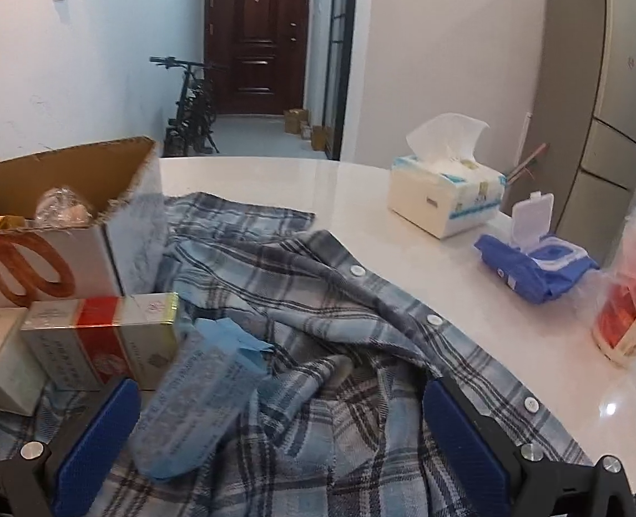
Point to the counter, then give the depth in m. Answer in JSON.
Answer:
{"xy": [280, 181], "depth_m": 0.435}

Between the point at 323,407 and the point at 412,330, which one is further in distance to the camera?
the point at 412,330

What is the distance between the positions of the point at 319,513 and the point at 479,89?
1780mm

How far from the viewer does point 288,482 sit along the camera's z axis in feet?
0.424

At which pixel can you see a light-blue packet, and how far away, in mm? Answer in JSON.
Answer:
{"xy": [191, 408], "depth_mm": 118}

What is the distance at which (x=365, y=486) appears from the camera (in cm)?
12.4

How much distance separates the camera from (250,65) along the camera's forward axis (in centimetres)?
350.6

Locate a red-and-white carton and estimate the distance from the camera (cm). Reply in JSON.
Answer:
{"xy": [102, 336], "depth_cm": 13.8}

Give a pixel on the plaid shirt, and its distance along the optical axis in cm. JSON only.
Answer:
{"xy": [364, 464], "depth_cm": 13.2}

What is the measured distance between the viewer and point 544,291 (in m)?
0.249

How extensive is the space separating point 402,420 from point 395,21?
5.131 feet

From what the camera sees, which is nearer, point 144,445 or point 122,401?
point 122,401

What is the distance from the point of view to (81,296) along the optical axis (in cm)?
15.2

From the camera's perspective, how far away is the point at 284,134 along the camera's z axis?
3270 millimetres

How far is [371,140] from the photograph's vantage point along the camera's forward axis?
5.020 feet

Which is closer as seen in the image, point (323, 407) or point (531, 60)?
point (323, 407)

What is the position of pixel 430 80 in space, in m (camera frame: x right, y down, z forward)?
(0.538, -0.821, 1.370)

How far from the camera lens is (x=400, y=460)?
0.132 meters

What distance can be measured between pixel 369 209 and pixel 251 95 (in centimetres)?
391.7

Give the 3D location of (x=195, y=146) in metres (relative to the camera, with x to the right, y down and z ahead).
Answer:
(-0.873, -0.826, 2.279)

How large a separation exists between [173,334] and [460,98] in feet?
5.577
